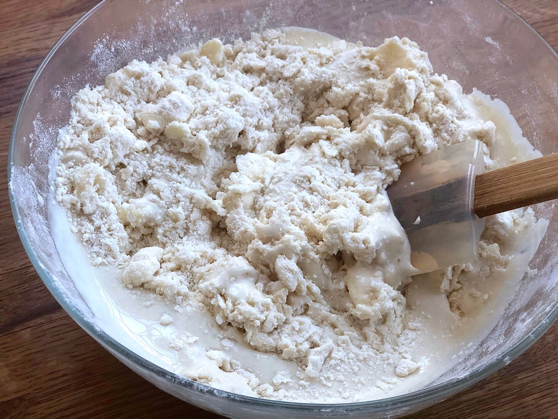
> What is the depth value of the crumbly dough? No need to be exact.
As far as I can tell, the crumbly dough is 33 centimeters from the camera.
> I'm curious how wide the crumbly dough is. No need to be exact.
The real width of the crumbly dough is roughly 19 centimeters.
